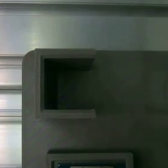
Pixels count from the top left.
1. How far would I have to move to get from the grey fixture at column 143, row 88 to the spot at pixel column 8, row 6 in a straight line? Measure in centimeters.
~11.6 cm.
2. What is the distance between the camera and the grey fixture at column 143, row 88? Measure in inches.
~6.6 in.
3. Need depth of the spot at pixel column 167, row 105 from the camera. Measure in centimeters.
~16.8 cm.
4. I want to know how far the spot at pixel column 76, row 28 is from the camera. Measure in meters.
~0.176 m.
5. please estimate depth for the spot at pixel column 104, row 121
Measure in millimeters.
~164 mm.
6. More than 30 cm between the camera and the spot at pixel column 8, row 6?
No.
